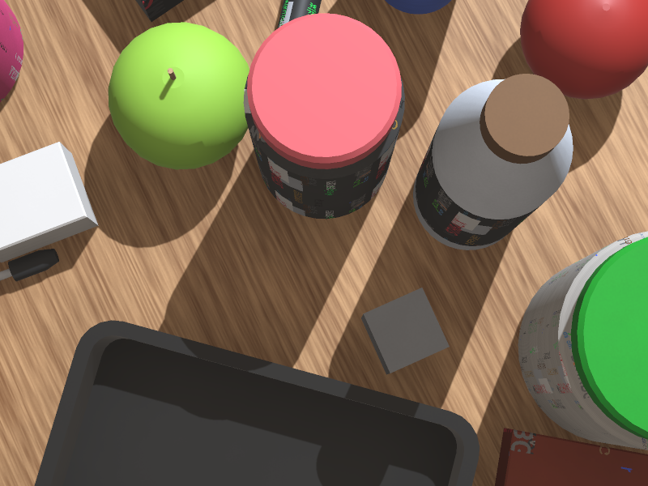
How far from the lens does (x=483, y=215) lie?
1.466ft

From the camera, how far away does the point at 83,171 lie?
0.551 m

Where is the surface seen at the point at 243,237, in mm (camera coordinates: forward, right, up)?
(547, -40, 3)

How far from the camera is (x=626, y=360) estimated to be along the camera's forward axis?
423 millimetres

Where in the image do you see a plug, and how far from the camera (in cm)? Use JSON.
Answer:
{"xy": [30, 264], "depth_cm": 53.4}

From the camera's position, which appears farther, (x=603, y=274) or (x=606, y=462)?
(x=606, y=462)

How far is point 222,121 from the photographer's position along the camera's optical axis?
0.501 m

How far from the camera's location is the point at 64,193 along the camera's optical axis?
1.709 ft

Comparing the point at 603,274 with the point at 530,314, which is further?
the point at 530,314

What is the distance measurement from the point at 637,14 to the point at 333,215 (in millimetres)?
168

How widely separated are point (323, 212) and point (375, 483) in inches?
5.18

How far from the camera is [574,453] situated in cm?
50.6

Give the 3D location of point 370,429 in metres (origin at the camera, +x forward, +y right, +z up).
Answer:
(0.531, 0.022, -0.090)

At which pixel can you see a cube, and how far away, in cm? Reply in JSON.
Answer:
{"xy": [404, 330], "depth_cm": 51.0}

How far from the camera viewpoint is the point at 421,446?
1.739ft

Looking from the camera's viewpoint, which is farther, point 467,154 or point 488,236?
point 488,236

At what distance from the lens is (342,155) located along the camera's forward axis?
0.424 m

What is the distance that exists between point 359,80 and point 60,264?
0.654 feet

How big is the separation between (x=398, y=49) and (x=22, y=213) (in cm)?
20.2
